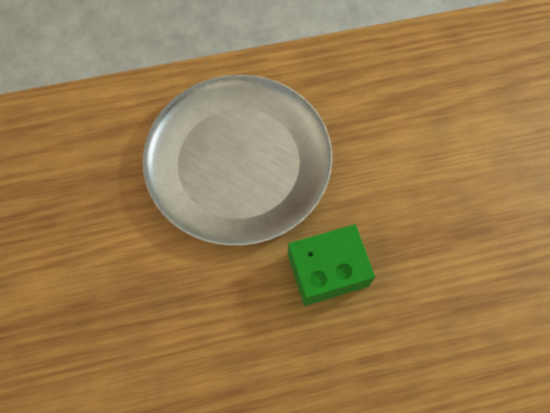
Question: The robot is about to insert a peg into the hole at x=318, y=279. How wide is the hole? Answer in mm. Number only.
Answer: 19

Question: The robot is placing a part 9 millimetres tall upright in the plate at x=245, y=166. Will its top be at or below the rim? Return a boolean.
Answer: True

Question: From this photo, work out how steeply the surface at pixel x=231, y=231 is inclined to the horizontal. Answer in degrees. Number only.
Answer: 17

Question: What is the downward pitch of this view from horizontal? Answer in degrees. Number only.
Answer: 69

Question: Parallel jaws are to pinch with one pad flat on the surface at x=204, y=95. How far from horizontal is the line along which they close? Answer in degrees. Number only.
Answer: 66

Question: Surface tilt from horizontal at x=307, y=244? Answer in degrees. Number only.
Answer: 0

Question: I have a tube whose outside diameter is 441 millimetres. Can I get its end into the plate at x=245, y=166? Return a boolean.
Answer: False

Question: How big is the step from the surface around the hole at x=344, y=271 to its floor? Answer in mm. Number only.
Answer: 6

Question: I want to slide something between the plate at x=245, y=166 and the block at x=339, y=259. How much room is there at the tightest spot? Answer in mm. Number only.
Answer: 20

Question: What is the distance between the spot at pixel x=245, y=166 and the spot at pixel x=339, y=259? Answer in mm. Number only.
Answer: 184

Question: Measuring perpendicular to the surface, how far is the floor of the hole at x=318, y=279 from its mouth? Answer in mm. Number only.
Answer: 5

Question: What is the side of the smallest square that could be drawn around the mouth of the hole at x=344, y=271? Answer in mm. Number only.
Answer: 18

